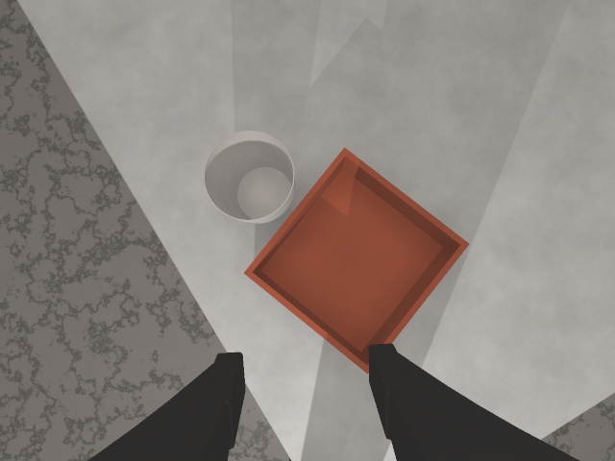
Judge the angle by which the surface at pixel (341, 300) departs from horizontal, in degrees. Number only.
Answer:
0
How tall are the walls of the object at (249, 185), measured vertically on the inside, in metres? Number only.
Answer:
0.127
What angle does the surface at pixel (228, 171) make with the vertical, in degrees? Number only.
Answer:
5
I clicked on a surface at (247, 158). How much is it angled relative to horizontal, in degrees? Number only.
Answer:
85
